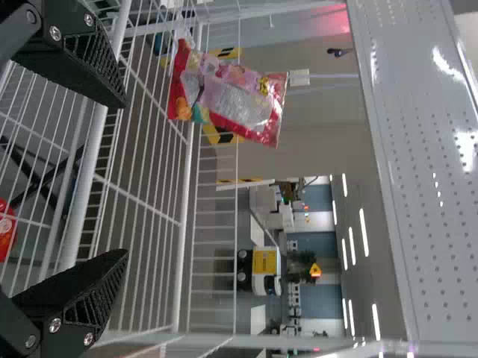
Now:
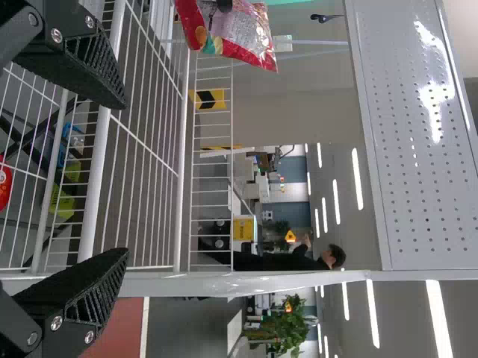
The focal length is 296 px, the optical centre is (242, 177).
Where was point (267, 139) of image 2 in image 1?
[287, 171]
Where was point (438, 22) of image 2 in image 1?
[457, 56]
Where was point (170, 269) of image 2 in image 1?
[168, 330]
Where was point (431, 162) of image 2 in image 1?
[459, 211]
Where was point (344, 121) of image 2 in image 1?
[367, 152]
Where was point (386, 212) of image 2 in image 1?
[409, 270]
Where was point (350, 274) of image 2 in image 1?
[367, 348]
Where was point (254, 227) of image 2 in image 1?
[277, 260]
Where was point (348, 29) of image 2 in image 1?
[358, 68]
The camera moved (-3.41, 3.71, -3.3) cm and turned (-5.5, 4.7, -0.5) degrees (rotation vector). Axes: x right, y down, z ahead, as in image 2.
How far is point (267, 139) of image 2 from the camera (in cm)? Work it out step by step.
Same point in image 1: (287, 171)
Lens distortion: small
Corrected for the turn = (287, 171) rotated by (5.5, -4.7, 0.5) degrees = (263, 143)
Disparity in x = 263 − 267 = -4 px, too small to triangulate
Estimated depth ≈ 235.4 cm
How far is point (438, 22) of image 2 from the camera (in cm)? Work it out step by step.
Same point in image 1: (457, 56)
Lens distortion: small
Corrected for the turn = (457, 56) rotated by (5.5, -4.7, 0.5) degrees = (431, 31)
Disparity in y = 31 − 22 = 9 px, too small to triangulate
Estimated depth ≈ 58.5 cm
